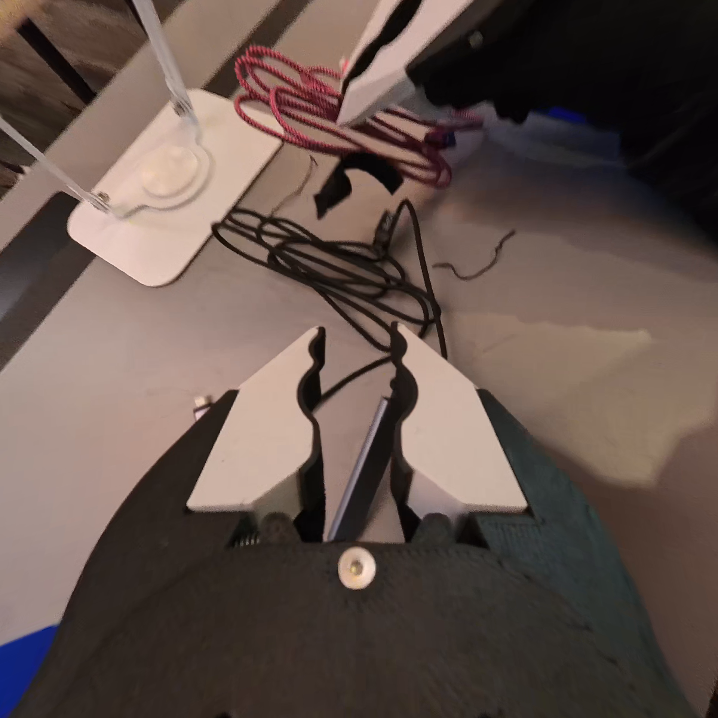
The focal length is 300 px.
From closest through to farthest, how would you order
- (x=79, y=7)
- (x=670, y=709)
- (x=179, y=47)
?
(x=670, y=709)
(x=179, y=47)
(x=79, y=7)

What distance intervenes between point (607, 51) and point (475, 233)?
0.120 metres

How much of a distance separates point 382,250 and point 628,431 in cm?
22.3

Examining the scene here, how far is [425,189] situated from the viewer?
282mm

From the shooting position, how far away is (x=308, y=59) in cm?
35.2

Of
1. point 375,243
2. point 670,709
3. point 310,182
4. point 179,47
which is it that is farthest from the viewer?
point 179,47

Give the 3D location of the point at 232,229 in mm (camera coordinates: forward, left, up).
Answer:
(287, 120, 123)

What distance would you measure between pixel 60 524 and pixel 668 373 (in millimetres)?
476

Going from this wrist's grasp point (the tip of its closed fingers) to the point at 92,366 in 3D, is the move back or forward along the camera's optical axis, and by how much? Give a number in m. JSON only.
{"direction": "forward", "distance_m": 0.130}

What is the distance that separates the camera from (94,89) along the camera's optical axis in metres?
1.569

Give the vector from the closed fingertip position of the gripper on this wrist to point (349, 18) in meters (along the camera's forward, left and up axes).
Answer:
(0.209, 0.012, 0.392)

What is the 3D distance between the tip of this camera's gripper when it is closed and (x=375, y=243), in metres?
0.133

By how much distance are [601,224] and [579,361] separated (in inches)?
4.76

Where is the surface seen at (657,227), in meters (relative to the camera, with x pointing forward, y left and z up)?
(0.240, -0.238, 0.105)

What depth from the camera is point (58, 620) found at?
224mm

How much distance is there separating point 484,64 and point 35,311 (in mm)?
444

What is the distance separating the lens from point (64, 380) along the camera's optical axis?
28.1 cm

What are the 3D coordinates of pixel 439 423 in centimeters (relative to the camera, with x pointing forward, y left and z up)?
(8.1, -2.2, -1.7)

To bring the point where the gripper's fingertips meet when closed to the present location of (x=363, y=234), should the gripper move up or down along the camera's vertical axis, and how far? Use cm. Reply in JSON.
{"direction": "up", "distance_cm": 10.0}

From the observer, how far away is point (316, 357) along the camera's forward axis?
118 mm

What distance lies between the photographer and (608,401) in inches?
8.35

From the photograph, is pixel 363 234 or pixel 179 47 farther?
pixel 179 47

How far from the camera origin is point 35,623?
0.740ft

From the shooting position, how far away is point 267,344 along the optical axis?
26.2cm

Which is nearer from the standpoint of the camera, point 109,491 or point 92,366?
point 109,491

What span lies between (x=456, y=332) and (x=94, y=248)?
37.5cm
